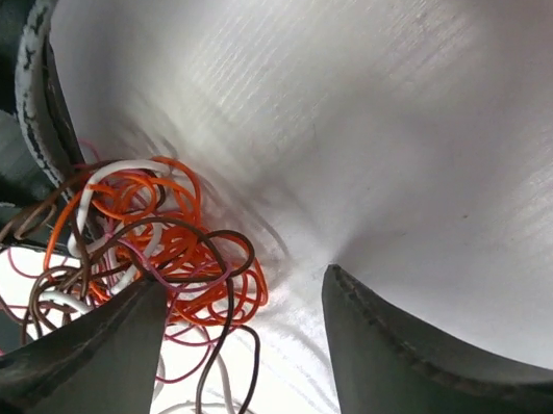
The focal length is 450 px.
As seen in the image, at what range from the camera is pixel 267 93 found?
13.8 cm

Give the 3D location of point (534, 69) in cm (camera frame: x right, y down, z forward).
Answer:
(6.0, -3.2, 10.9)

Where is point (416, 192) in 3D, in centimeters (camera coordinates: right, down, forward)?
(3.9, -0.4, 13.1)

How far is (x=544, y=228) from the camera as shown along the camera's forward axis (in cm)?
12.1

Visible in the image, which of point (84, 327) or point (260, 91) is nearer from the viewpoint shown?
point (84, 327)

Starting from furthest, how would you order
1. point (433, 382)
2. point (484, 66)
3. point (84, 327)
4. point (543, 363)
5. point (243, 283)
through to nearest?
point (243, 283)
point (543, 363)
point (484, 66)
point (84, 327)
point (433, 382)

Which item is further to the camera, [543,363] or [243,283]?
[243,283]

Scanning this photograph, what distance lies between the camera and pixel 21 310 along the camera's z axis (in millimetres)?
244

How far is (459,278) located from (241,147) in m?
0.08

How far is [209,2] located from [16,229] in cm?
9.8

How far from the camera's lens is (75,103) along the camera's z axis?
0.17 meters

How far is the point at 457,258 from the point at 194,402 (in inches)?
5.56

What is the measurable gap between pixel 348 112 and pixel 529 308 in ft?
0.25

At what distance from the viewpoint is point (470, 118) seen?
0.388 ft

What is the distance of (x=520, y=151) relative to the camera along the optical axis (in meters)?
0.12

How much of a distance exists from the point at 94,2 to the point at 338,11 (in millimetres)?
86

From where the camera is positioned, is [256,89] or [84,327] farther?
[256,89]

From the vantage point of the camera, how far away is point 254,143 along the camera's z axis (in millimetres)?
145

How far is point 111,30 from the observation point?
15.1cm

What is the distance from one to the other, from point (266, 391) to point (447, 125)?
0.419ft

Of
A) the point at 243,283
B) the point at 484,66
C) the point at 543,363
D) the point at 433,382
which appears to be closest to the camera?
the point at 433,382

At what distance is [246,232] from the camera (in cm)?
16.0

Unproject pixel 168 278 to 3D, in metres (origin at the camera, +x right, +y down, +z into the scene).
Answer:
(-0.038, 0.025, 0.154)
